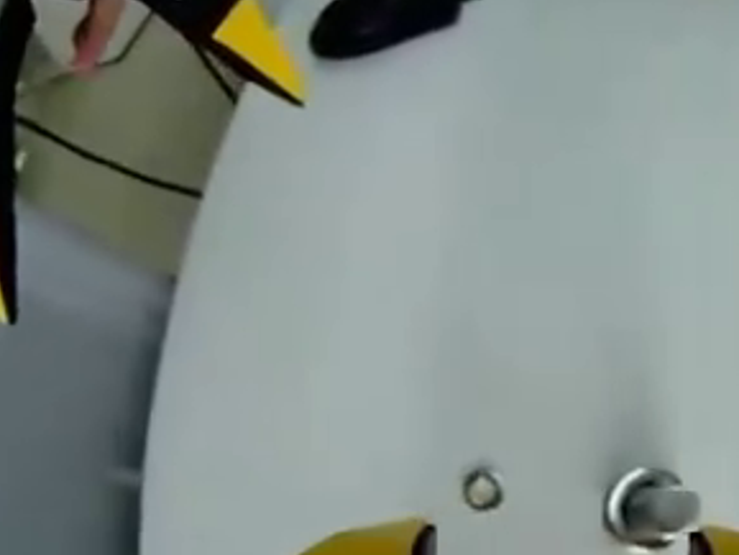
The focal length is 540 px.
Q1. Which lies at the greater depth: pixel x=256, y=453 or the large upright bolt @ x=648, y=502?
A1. Pixel x=256, y=453.

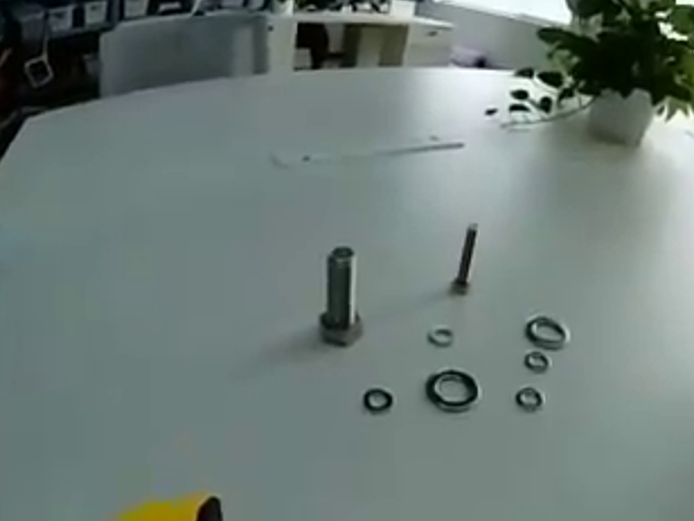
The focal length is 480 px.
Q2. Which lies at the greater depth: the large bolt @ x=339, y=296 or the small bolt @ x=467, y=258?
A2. The small bolt.

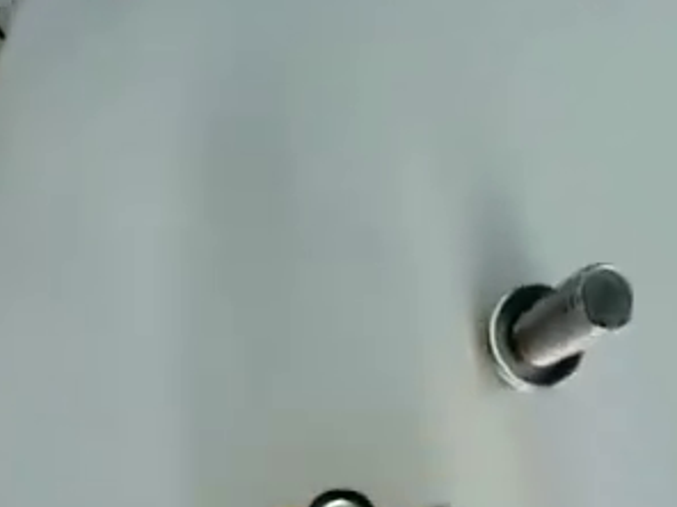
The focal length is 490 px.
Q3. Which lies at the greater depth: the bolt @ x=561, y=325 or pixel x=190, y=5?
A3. Pixel x=190, y=5.

